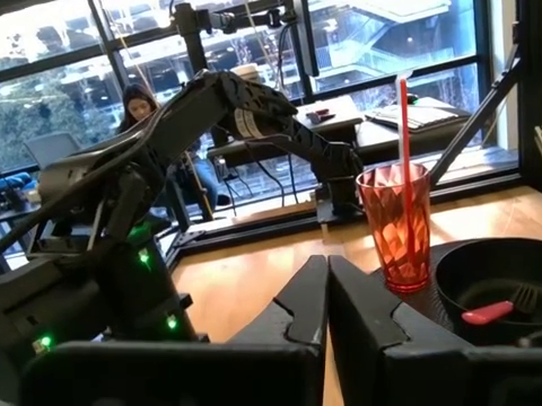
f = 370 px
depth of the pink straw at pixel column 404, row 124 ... 0.376 m.
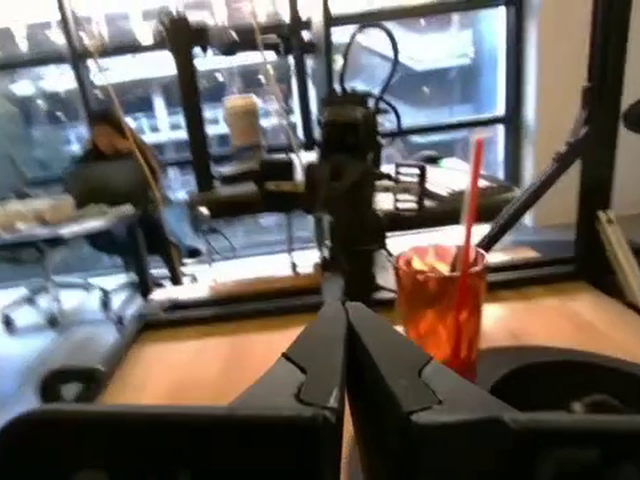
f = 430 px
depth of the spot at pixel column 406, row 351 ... 0.076 m.
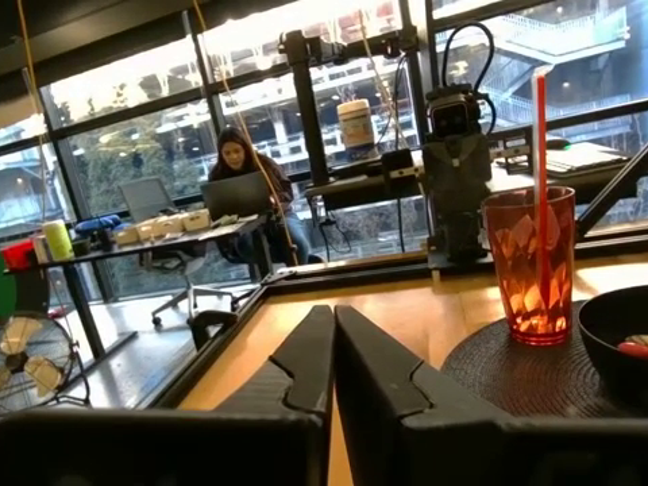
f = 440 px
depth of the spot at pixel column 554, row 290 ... 0.483 m.
